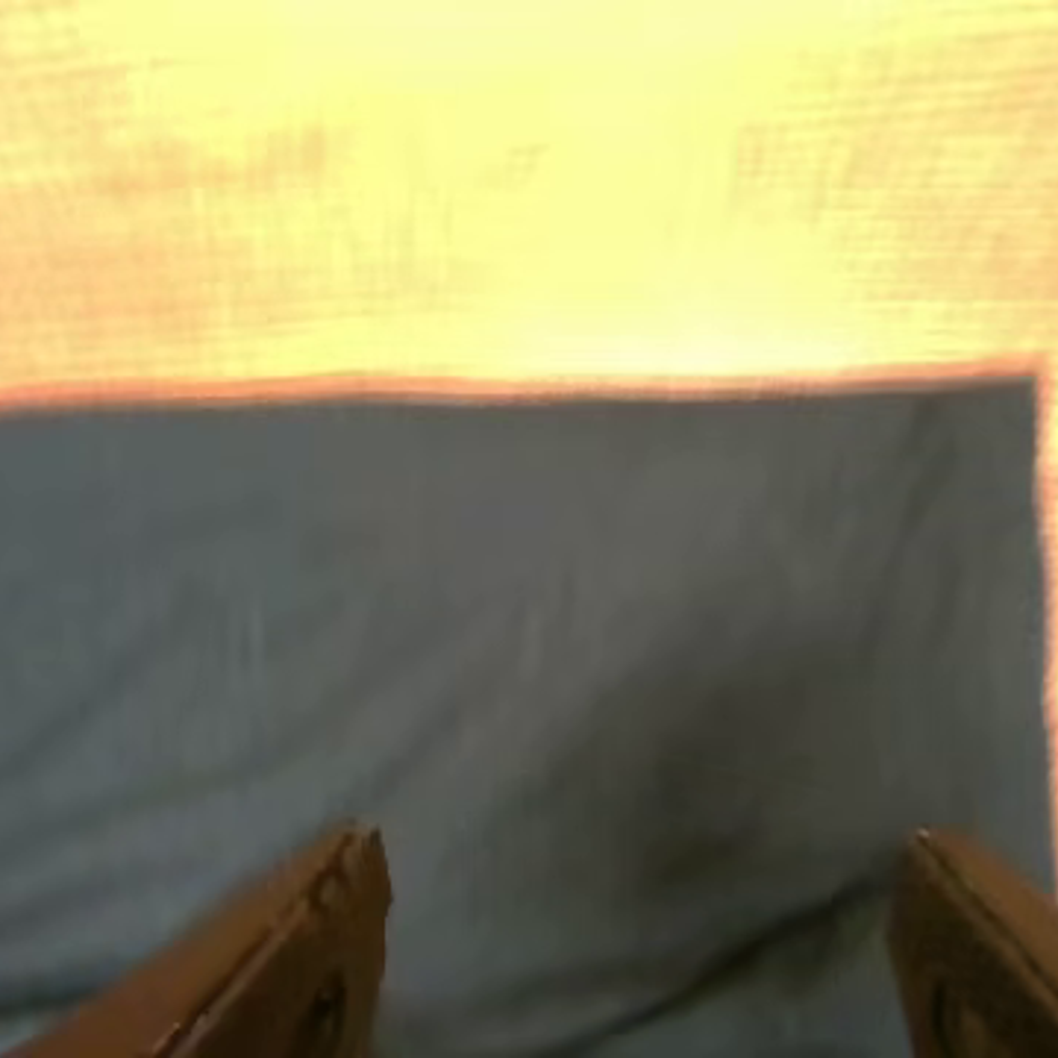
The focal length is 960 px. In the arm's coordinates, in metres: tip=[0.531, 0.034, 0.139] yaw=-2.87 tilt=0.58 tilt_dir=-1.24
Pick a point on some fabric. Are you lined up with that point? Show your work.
Fabric: pixel (621, 642)
Spot straight below the gripper: (659, 754)
Gap right in the image ≈ -0.010 m
Gap up in the image ≈ 0.028 m
Image right, in the arm's axes = (cos(yaw), sin(yaw)) = (cos(-2.87), sin(-2.87)) = (-0.963, -0.268)
Image up, in the arm's axes = (-sin(yaw), cos(yaw)) = (0.268, -0.963)
Move = gap right × image right + gap up × image up = -0.010 × (-0.963, -0.268) + 0.028 × (0.268, -0.963) = (0.017, -0.024) m
Goal = tip + move = (0.531, 0.034) + (0.017, -0.024) = (0.548, 0.010) m
Distance to move = √(0.017² + (-0.024)²) = 0.029 m
Lined up (within 0.02 m)? 0.029 ≥ 0.02, so no
